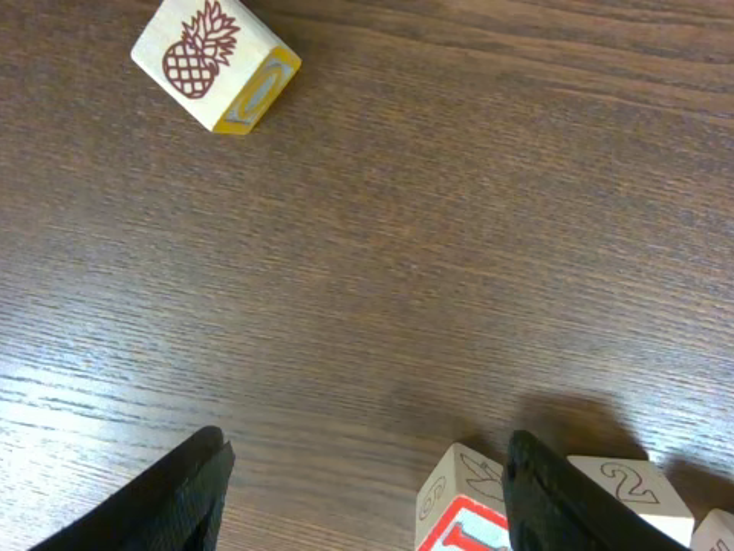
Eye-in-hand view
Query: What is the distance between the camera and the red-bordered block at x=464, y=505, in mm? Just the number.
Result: 155
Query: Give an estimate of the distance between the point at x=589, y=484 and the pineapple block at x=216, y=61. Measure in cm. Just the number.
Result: 12.8
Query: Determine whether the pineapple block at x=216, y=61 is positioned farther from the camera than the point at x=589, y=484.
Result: Yes.
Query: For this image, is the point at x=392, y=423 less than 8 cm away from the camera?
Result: No.
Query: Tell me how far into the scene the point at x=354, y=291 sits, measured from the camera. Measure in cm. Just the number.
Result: 17.4
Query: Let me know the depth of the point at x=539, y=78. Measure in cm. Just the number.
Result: 15.1
